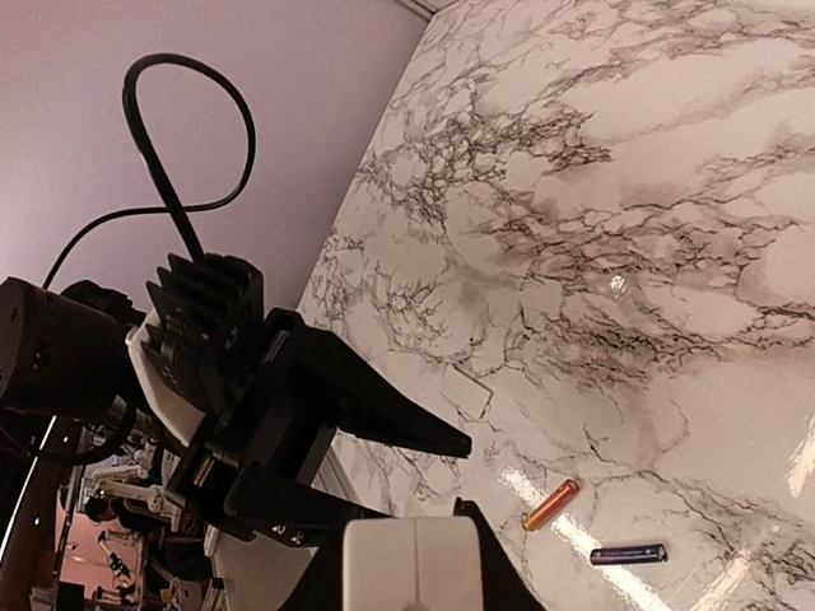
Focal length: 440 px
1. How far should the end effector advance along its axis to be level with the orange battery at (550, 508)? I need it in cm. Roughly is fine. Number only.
10
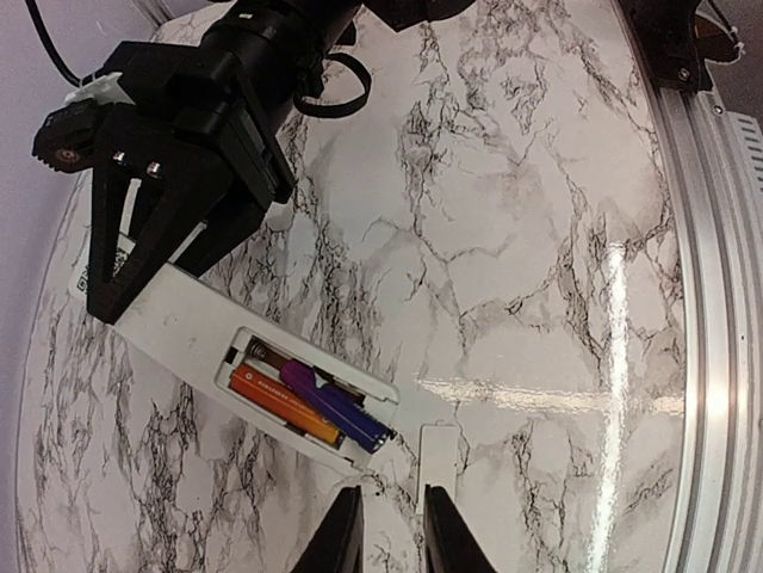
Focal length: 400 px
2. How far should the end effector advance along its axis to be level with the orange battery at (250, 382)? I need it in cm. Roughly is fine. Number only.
4
